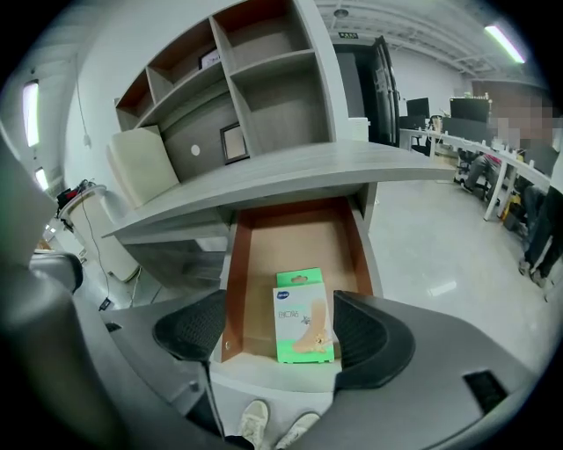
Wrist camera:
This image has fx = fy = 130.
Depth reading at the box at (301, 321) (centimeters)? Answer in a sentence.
It's roughly 14.6 centimetres from the lens.
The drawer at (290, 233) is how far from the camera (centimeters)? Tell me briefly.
Estimated at 23.7 centimetres.
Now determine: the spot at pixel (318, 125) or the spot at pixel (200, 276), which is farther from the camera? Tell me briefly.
Looks like the spot at pixel (200, 276).
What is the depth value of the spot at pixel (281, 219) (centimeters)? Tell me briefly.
Maybe 25.8 centimetres.
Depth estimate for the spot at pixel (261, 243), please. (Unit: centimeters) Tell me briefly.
Approximately 24.2 centimetres.
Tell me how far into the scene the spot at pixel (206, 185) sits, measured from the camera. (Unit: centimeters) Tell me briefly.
19.7 centimetres.
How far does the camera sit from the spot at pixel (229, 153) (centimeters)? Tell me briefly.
Depth: 46.8 centimetres.
